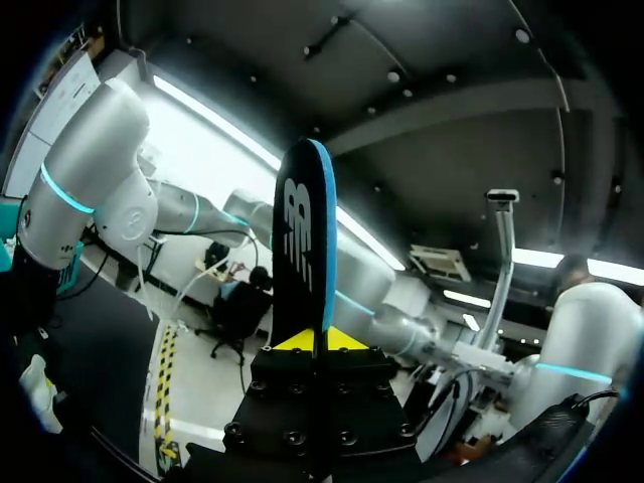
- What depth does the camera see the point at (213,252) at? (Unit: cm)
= 267
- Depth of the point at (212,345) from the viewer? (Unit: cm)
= 202
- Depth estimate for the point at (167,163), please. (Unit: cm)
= 226
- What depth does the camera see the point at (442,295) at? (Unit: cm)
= 489
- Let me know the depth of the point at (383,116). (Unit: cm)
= 177
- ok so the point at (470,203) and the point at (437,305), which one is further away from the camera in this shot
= point at (437,305)
